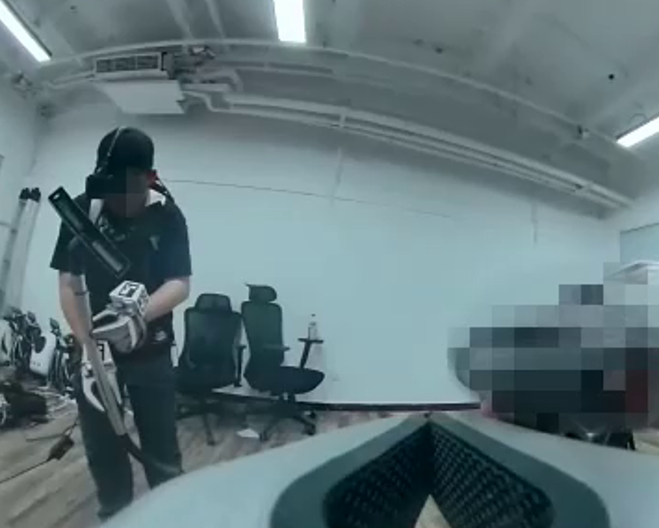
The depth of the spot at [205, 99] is 9 feet.
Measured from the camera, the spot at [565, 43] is 6 feet away.
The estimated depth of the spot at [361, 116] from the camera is 8 feet.
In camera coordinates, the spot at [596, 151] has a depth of 8 feet.
